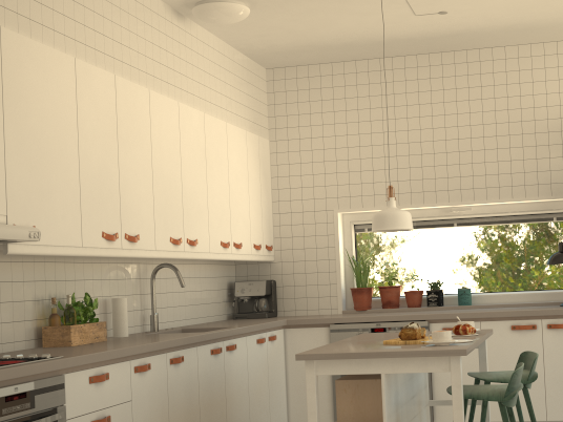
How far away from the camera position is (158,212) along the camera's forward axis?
5.40 meters

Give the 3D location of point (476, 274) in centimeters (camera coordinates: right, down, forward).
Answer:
(150, 49, 707)

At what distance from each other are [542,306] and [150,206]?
122 inches

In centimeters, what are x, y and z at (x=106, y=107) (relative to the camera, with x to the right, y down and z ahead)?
(-89, -53, 491)

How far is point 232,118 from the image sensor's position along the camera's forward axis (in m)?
6.71

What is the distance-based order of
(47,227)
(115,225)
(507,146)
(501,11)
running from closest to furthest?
(47,227) → (115,225) → (501,11) → (507,146)

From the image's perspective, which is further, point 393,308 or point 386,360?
point 393,308

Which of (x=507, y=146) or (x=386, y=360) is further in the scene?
(x=507, y=146)

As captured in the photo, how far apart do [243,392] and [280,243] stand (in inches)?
69.5

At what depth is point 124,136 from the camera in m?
5.07

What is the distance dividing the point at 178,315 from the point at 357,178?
1812 millimetres

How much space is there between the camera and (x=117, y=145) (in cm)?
499

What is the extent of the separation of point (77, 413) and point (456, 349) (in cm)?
165

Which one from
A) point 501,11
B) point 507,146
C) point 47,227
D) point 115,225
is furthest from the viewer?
point 507,146

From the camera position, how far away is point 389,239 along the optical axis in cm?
730

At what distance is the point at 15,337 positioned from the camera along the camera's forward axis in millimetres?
4583

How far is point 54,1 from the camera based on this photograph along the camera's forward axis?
4518 millimetres

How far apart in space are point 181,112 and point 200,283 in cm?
148

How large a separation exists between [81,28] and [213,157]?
1.72m

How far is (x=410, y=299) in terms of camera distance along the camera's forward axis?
7.03 meters

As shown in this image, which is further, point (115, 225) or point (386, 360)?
point (115, 225)

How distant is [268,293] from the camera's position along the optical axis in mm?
7186

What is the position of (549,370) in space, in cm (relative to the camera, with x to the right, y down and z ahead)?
(182, 108, 616)
